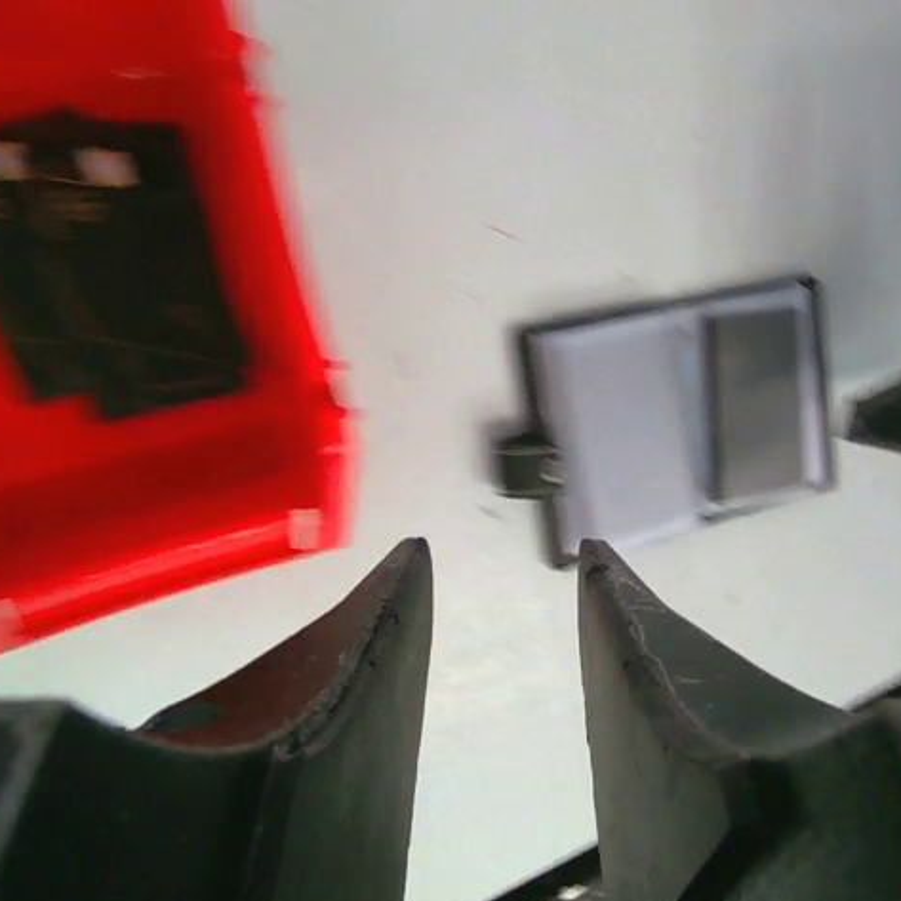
relative to the red tray @ column 178, row 486, is the black block @ column 92, row 286 down or up in the photo
[a] up
[b] down
Answer:
a
OK, so which way does the red tray @ column 178, row 486 need to be slid to line up with the gripper, left or right in this view?
[a] right
[b] left
Answer:
a
Which lateral direction decreases the gripper's distance from the black block @ column 92, row 286?
[a] right
[b] left
Answer:
b
